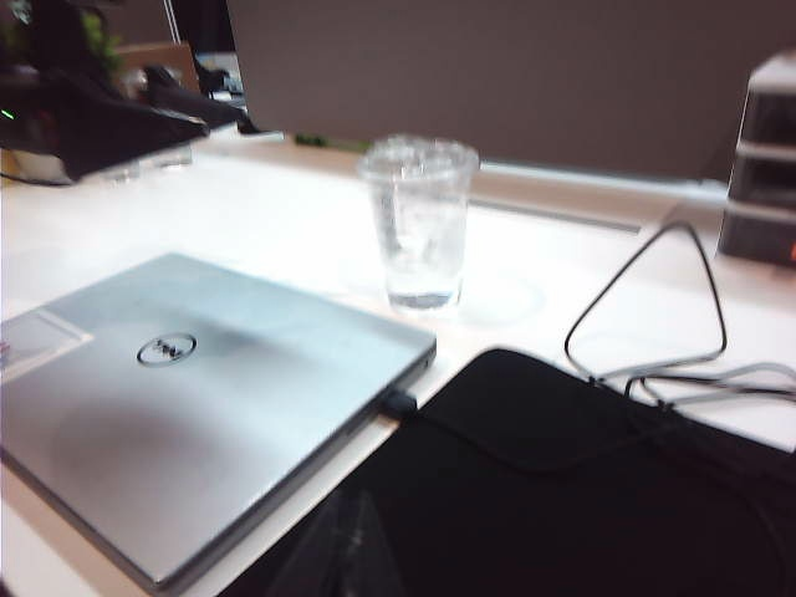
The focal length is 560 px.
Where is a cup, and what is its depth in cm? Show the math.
Location: (422, 225)
Opposite edges: (397, 305), (423, 138)
Size in the image = √((423 - 397)² + (305 - 138)²) = 169 px
Real size ≈ 13.7 cm
Distance from the camera = focal length · real size / size in the image = 560 · 13.7 / 169 = 45.4 cm
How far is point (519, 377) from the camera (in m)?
0.370
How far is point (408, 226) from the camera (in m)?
0.423
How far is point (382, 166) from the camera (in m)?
0.424
